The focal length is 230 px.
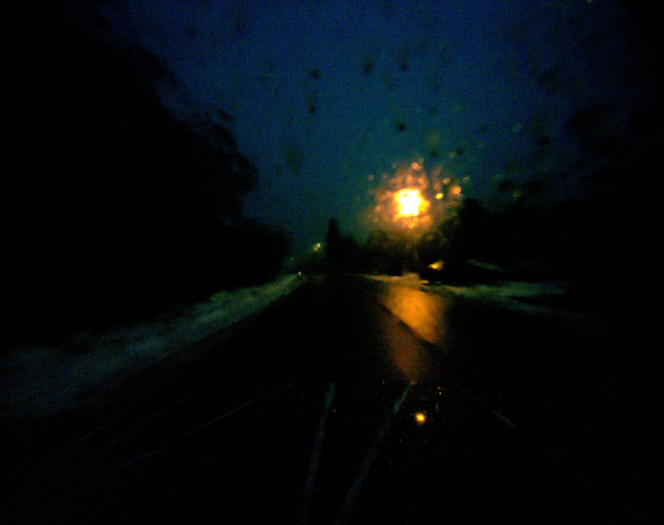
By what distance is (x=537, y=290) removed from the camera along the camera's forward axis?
38.9 feet

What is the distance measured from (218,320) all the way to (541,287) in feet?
52.7

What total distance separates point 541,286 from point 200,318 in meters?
17.0

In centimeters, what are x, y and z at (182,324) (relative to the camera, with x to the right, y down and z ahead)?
(-413, 163, 637)

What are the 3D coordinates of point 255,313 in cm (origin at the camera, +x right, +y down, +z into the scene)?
(-256, 157, 765)

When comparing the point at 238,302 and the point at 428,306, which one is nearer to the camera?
the point at 428,306

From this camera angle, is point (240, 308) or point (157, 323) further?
point (240, 308)

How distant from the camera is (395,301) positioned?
959cm

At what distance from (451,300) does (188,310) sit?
32.2 ft

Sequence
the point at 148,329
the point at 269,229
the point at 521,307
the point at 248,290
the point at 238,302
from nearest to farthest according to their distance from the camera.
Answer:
the point at 148,329, the point at 521,307, the point at 238,302, the point at 248,290, the point at 269,229

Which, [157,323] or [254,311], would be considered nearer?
[157,323]

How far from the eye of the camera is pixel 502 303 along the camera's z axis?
8113 millimetres

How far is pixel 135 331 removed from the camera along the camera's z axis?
19.1ft

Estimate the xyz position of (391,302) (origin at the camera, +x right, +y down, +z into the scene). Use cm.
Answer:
(238, 151, 948)

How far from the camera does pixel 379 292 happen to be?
12.6 m

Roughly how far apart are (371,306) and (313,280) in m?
18.3

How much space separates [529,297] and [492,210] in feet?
37.0

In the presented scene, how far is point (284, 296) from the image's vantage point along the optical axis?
11.3 metres

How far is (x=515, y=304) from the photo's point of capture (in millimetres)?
8070

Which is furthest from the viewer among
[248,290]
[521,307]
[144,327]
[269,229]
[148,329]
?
[269,229]

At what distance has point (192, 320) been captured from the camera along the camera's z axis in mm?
6923

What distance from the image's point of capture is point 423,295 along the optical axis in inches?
429

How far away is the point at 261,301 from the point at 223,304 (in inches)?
67.8
